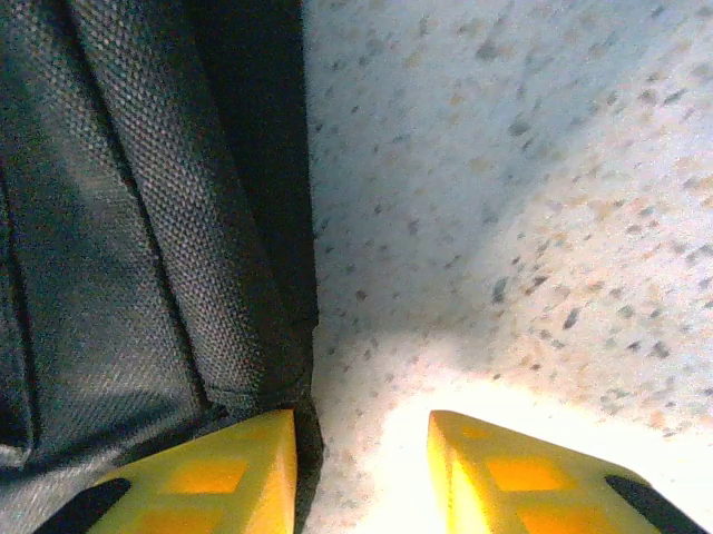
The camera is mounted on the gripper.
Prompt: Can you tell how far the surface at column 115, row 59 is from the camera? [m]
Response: It's 0.075 m away.

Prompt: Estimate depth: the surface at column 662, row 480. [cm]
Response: Depth: 9.4 cm.

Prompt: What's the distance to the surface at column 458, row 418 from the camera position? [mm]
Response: I'd say 84 mm.

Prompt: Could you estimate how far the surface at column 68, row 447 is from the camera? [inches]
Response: Somewhere near 5.0 in.

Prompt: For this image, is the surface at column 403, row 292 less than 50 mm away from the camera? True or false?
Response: False

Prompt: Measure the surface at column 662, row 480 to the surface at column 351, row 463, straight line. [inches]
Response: Looks like 3.0 in.

